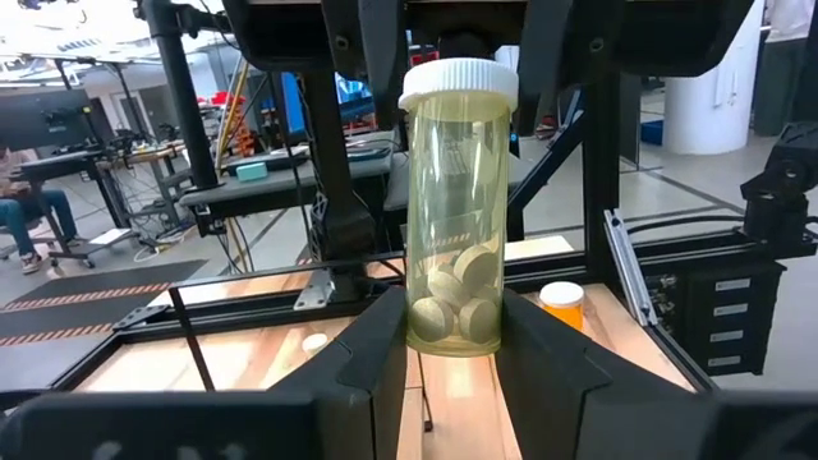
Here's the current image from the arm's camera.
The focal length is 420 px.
How wide should I open the fingers to get around the yellowish bottle located at <458, 100>? Use metres. Tell me briefly. Answer: Somewhere near 0.023m.
Figure out the length of the yellowish bottle located at <458, 100>. Use metres. Tell me briefly. Answer: I'd guess 0.066m.
Which is farther out, the yellowish bottle located at <458, 100> or the white cap located at <560, 294>? Tell me briefly. Answer: The white cap, by depth.
